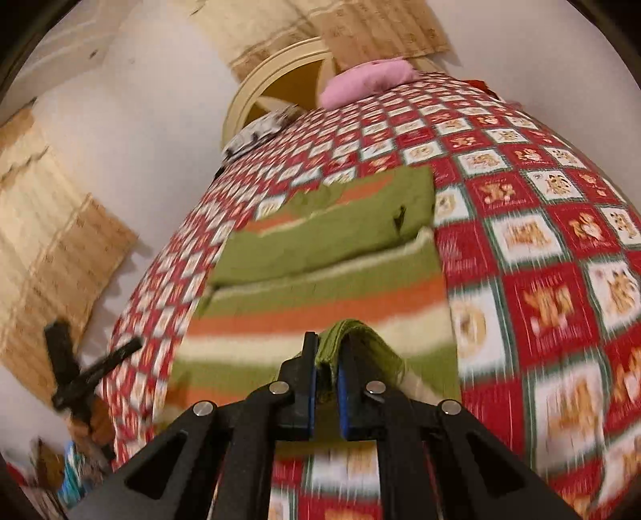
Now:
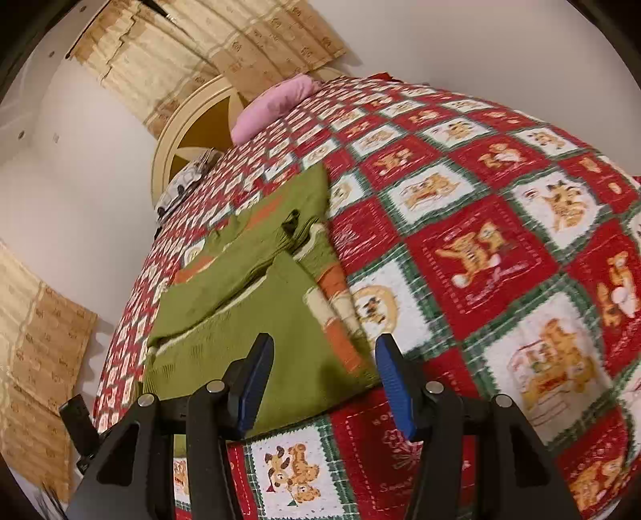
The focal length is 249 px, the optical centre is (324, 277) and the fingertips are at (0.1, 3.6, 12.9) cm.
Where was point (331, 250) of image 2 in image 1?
[436, 259]
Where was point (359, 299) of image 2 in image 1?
[456, 313]
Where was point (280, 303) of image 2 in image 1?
[378, 291]
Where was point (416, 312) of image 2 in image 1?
[499, 340]
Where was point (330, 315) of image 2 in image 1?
[428, 319]
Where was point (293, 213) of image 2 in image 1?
[401, 209]
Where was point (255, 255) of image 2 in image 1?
[354, 235]
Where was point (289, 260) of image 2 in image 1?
[392, 253]
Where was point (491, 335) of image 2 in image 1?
[544, 377]
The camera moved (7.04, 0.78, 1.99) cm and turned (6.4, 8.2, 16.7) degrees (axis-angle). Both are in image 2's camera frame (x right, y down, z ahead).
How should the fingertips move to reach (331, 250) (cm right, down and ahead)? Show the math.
In image 1: (436, 259)
Lens distortion: too large to triangulate
Estimated depth ≈ 23.4 cm
Right of the camera = (x - centre x) * depth / focal length = (331 - 324) * 23.4 / 249 = 0.7 cm
Down from the camera = (y - centre y) * depth / focal length = (250 - 277) * 23.4 / 249 = -2.5 cm
From the fingertips = (right, down, depth) - fingertips = (0.7, -2.5, 23.4) - (0.1, 3.6, 12.9) = (0.6, -6.1, 10.5) cm
Between the fingers? no
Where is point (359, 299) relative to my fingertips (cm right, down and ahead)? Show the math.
In image 1: (456, 313)
Lens distortion: too large to triangulate
Estimated depth ≈ 19.5 cm
Right of the camera = (x - centre x) * depth / focal length = (359 - 324) * 19.5 / 249 = 2.7 cm
Down from the camera = (y - centre y) * depth / focal length = (299 - 277) * 19.5 / 249 = 1.7 cm
From the fingertips = (right, down, depth) - fingertips = (2.7, 1.7, 19.5) - (0.1, 3.6, 12.9) = (2.6, -1.9, 6.6) cm
Between the fingers? no
